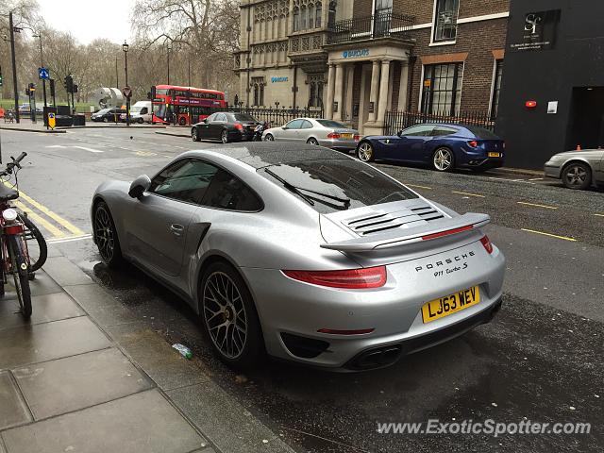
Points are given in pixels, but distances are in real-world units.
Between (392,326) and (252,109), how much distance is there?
36.1 meters

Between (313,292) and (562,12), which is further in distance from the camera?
(562,12)

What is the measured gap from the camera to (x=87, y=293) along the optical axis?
4598 mm

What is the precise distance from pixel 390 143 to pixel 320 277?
48.5 feet

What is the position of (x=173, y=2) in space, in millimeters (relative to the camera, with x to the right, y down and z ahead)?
(-13921, -24221, 55688)

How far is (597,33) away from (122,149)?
54.7ft

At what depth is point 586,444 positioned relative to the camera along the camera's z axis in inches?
106

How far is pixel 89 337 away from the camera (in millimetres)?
3625

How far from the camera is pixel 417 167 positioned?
671 inches

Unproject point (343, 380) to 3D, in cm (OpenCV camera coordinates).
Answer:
(27, 99, 331)

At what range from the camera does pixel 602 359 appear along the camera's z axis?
12.0ft

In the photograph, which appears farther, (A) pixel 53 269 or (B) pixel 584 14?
(B) pixel 584 14

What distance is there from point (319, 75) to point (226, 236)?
105 feet

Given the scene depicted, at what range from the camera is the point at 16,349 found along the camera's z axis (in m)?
3.46

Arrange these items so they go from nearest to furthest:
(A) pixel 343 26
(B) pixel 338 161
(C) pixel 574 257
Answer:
(B) pixel 338 161 < (C) pixel 574 257 < (A) pixel 343 26

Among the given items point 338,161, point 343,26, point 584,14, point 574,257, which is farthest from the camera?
point 343,26

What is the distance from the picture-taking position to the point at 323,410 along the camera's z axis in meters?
2.97

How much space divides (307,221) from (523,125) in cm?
1662

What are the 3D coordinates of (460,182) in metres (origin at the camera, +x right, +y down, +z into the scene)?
(4.06, -1.13, 13.25)

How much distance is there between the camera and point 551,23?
16.3 metres

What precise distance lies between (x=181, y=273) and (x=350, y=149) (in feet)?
55.2

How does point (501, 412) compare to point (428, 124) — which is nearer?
point (501, 412)

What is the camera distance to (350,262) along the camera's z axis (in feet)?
9.25
